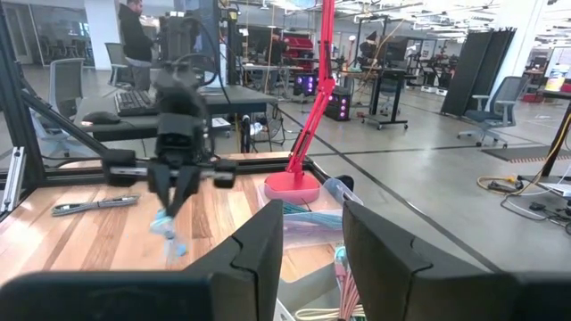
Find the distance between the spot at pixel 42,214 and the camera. 59 cm
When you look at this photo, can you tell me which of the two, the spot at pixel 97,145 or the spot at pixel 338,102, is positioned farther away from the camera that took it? the spot at pixel 338,102
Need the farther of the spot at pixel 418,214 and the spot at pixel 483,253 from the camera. the spot at pixel 418,214
